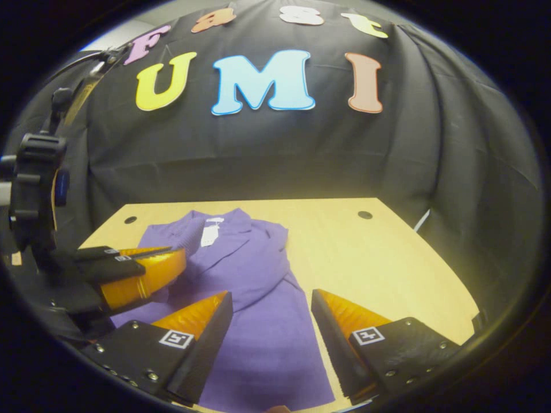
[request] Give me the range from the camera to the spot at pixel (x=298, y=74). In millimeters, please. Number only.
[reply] 456
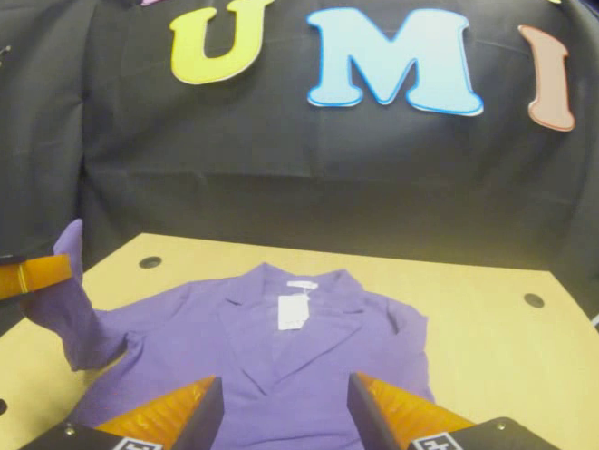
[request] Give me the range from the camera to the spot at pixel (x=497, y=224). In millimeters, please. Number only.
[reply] 537
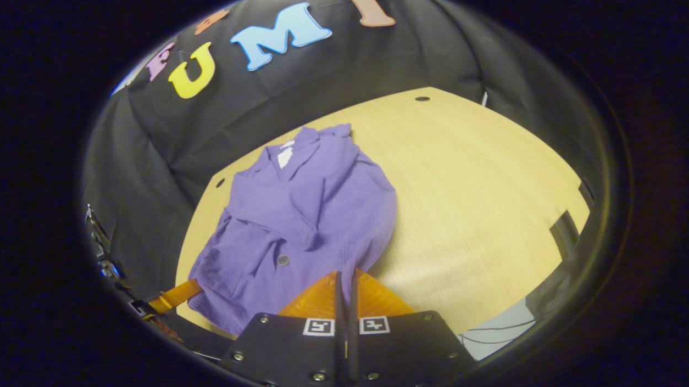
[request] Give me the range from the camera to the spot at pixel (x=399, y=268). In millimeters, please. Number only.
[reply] 187
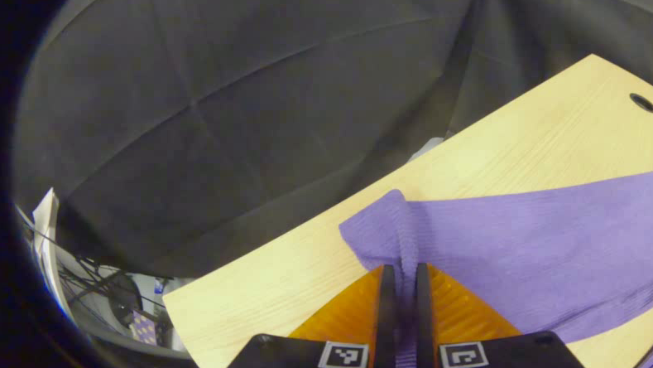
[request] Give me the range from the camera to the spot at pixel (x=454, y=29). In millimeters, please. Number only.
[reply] 617
